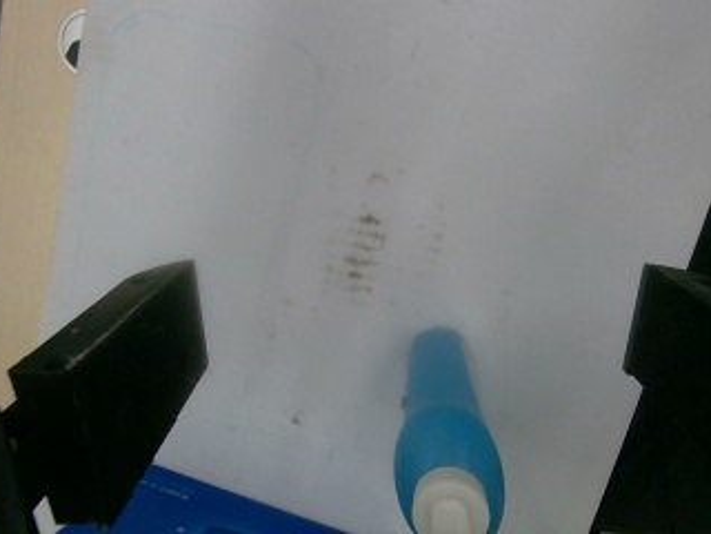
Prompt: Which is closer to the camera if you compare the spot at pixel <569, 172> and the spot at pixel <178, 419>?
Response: The spot at pixel <569, 172>.

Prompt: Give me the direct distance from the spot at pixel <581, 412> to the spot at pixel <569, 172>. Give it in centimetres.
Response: 18.7 cm.

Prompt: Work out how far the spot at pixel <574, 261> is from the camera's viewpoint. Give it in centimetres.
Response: 36.1 cm.

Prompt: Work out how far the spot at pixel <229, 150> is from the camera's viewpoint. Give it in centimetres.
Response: 38.8 cm.

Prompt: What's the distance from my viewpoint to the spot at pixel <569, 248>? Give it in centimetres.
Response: 36.0 cm.

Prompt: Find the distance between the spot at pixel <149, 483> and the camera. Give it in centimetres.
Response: 41.1 cm.

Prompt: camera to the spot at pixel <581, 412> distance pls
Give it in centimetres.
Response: 37.5 cm.

